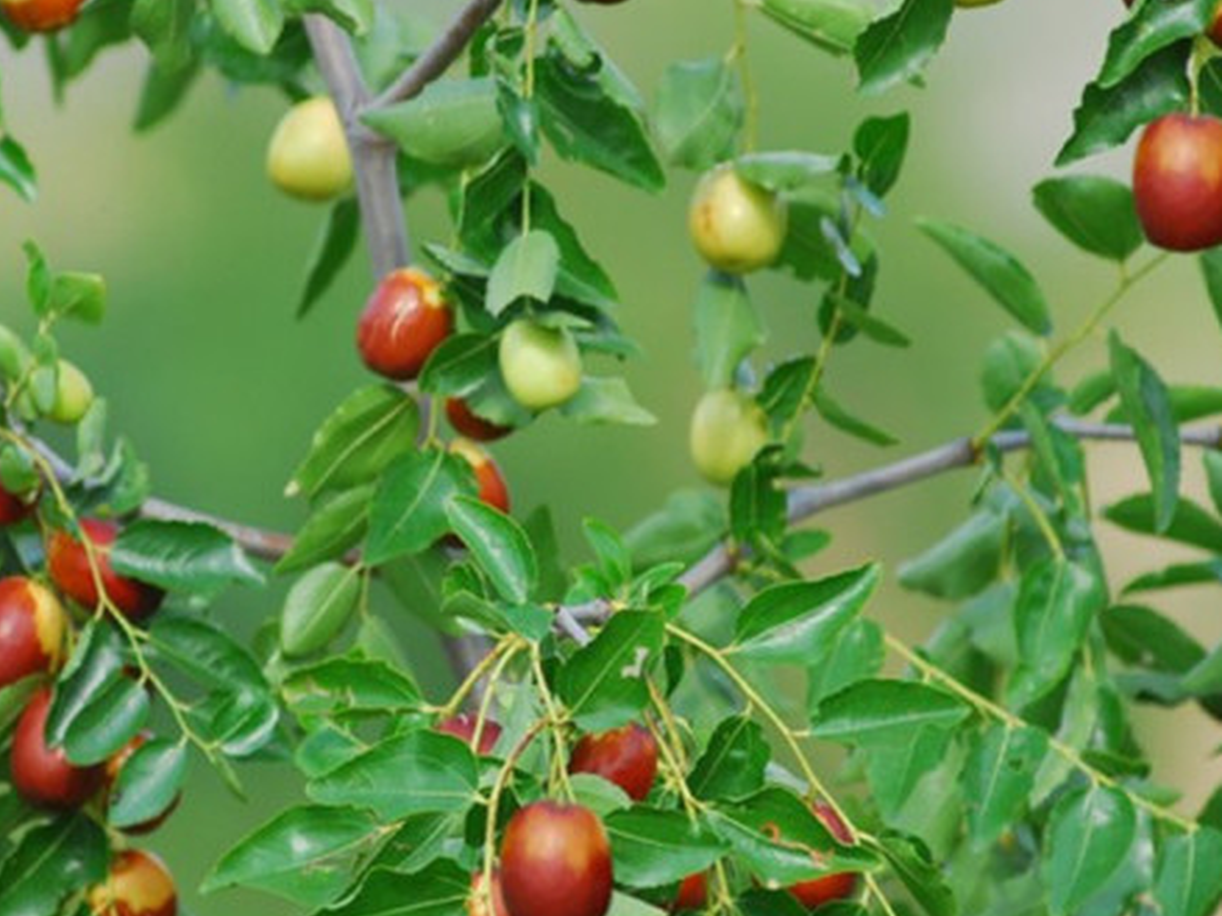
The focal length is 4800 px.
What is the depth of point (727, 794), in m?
0.91
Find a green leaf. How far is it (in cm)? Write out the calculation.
Location: (803, 616)
Edges: (736, 647), (878, 580)
Span in the image = √((878 - 736)² + (647 - 580)²) = 157 px
Real span ≈ 3.1 cm
Distance from the camera = focal length · real span / span in the image = 4800 · 3.1 / 157 = 94.8 cm
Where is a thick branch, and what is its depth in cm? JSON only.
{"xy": [324, 40], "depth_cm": 114.6}
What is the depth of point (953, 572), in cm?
117.4
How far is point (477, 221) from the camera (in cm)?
102.7
